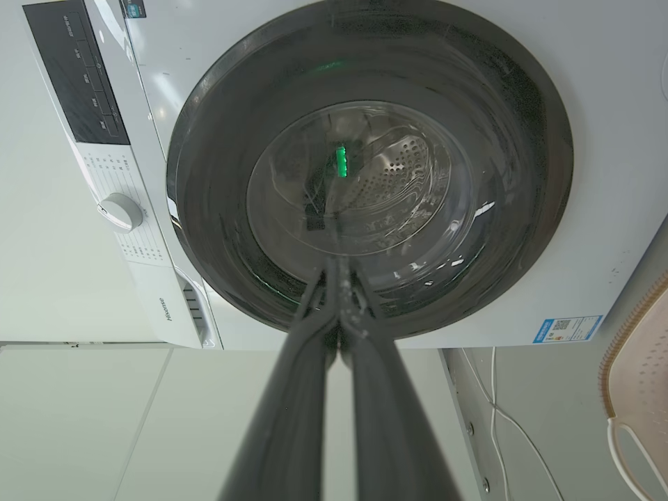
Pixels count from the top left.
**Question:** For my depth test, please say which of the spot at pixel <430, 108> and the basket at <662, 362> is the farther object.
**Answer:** basket at <662, 362>

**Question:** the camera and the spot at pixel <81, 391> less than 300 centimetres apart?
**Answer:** yes

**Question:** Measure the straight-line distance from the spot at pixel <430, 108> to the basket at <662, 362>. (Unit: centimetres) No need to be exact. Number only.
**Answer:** 46

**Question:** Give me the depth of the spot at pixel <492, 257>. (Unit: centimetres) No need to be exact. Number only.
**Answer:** 47

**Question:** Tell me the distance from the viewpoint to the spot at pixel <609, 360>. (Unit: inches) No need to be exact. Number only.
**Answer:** 18

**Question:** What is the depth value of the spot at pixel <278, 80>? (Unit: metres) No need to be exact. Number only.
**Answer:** 0.33

